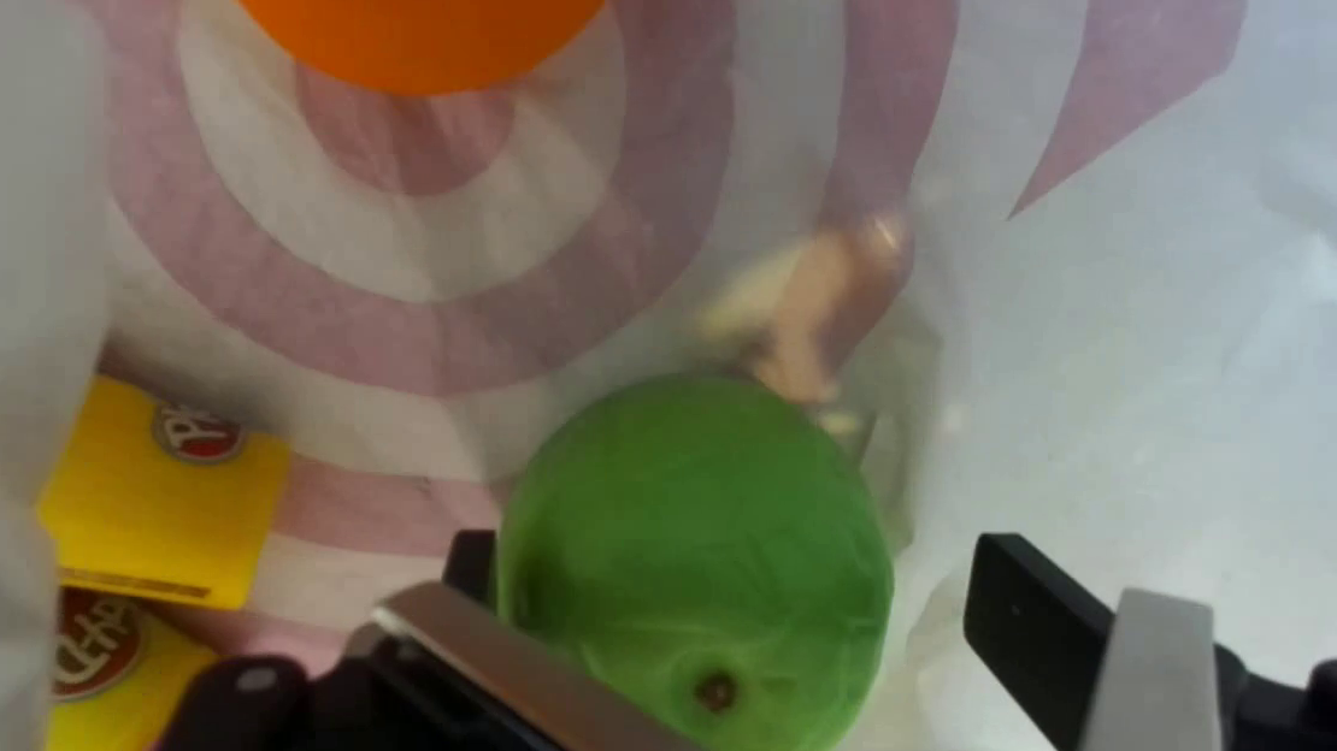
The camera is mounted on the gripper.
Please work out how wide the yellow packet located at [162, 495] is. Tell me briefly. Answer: roughly 40 mm
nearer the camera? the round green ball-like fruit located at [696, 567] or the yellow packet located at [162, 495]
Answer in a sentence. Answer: That would be the round green ball-like fruit.
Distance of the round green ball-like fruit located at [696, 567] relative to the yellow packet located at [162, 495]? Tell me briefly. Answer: About 100 mm, straight-line.
